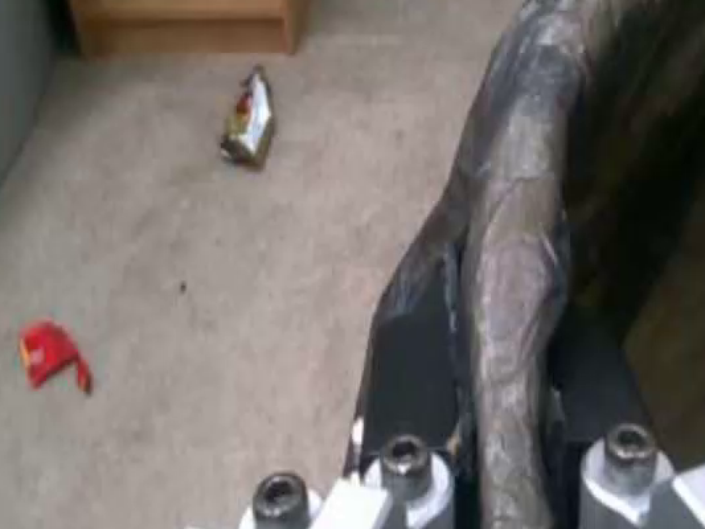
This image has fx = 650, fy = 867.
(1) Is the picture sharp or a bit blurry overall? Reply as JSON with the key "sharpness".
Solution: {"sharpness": "a bit blurry"}
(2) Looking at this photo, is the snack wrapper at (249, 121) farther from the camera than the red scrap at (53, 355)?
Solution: yes
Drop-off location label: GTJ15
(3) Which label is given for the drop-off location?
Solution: The drop-off location label is GTJ15.
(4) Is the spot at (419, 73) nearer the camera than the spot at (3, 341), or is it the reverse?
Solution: spot at (3, 341)
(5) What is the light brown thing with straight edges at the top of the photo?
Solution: A piece of wooden furniture
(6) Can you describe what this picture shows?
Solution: A robot gripper with visible bolts and a tape-wrapped part is held above a beige carpet where a crumpled red item and a shiny multicolored item are lying, with a wooden piece of furniture at the top.
